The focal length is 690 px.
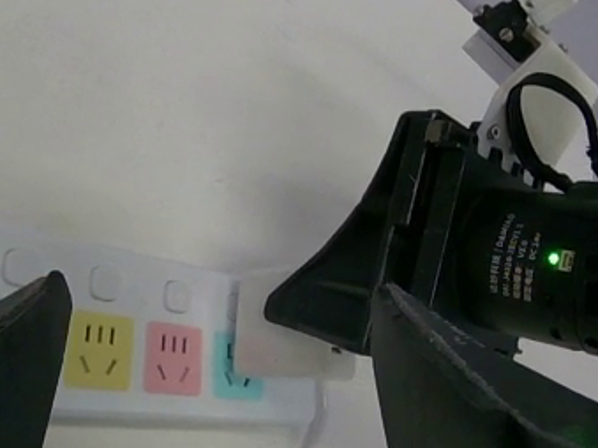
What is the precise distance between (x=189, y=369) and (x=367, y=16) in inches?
14.21

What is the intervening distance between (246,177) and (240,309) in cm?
10.7

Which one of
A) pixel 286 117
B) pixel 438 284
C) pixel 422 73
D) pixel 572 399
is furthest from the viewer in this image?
pixel 422 73

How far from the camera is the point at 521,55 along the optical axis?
292 mm

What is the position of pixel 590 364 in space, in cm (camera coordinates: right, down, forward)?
(30.4, 14.7, 74.8)

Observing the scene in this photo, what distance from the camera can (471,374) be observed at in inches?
3.77

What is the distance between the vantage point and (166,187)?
39.4 centimetres

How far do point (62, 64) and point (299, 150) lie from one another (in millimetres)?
180

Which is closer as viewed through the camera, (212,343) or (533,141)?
(533,141)

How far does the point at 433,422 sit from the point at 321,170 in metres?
0.398

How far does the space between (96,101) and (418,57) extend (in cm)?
34.7

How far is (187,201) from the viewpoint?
40.3cm

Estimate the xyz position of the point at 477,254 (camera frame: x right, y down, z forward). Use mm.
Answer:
(66, 11, 262)

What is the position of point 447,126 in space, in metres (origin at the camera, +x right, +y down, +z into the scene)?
(0.056, -0.037, 0.266)

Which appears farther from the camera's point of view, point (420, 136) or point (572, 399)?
point (420, 136)

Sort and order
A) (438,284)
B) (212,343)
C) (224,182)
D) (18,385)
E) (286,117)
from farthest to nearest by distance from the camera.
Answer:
(286,117), (224,182), (212,343), (438,284), (18,385)

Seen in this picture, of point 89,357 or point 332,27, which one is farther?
point 332,27

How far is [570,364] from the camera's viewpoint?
714mm

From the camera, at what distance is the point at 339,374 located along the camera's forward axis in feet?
1.126

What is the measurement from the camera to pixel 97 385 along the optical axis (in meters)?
0.305

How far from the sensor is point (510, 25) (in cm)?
29.1

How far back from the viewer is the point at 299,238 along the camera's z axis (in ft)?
1.525

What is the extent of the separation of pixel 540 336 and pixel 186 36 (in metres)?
0.283
